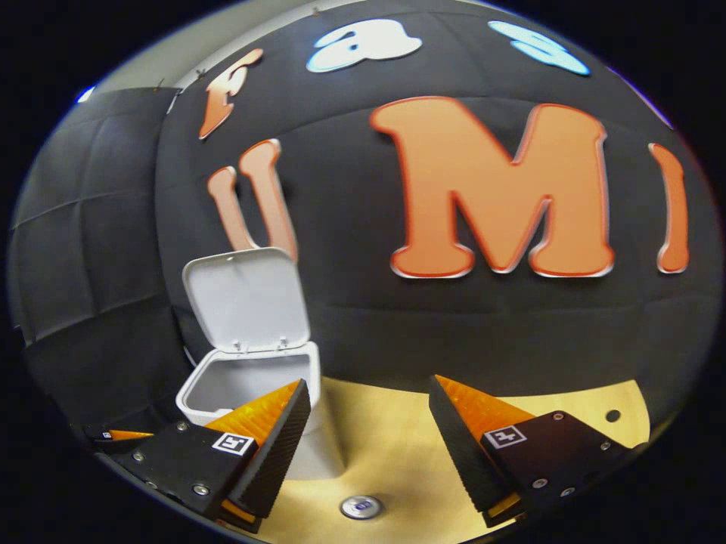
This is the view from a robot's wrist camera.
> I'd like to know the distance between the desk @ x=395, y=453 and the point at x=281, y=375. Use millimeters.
Straight line: 332 millimeters.
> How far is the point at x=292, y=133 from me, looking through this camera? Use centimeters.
42.9 centimeters, roughly.
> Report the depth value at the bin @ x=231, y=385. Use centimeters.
Depth: 38.7 centimeters.
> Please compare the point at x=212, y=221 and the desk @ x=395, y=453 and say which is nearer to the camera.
The desk @ x=395, y=453 is nearer.
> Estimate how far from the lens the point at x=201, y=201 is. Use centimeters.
The depth is 54.7 centimeters.
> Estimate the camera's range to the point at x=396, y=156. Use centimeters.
The depth is 38.1 centimeters.
